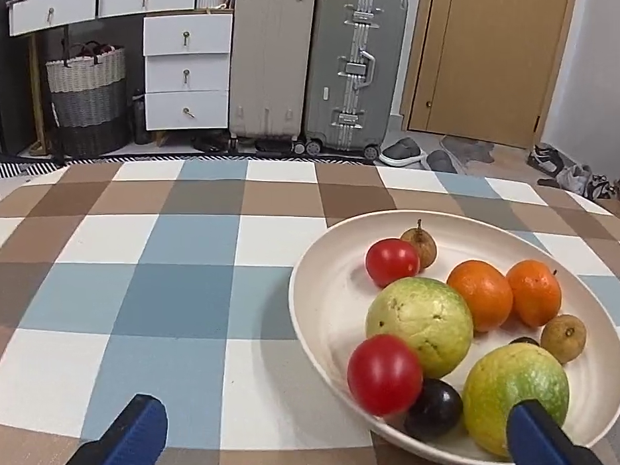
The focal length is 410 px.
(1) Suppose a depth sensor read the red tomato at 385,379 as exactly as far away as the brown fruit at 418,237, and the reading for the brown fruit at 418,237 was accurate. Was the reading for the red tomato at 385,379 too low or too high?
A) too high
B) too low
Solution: A) too high
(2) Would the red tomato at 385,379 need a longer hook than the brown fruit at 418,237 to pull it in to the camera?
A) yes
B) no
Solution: B) no
